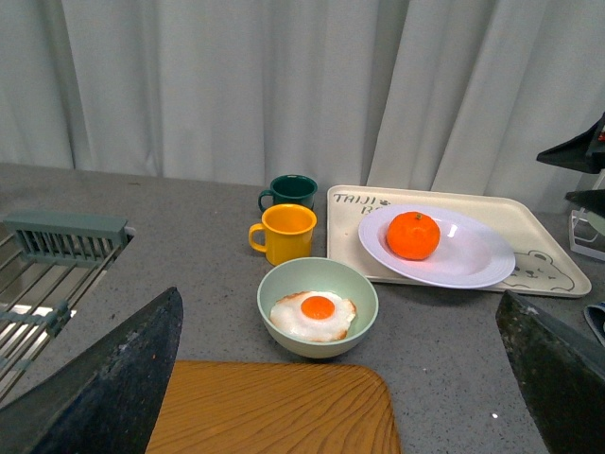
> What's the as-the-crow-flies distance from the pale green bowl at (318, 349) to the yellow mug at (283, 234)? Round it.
18 centimeters.
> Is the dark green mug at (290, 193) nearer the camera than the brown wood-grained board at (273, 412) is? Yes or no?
No.
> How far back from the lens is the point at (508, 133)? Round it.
66 centimeters.
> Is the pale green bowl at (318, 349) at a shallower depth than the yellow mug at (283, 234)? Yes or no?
Yes.
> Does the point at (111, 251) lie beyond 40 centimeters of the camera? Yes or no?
Yes.
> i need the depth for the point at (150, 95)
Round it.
69 centimeters.
